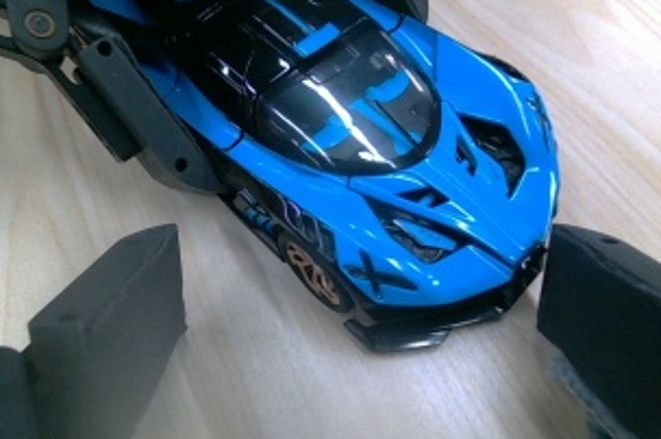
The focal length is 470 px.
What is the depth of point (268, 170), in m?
0.100
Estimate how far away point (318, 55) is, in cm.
10.6
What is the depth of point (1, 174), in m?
0.130
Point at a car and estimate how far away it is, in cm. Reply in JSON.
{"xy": [372, 129], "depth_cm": 10.2}
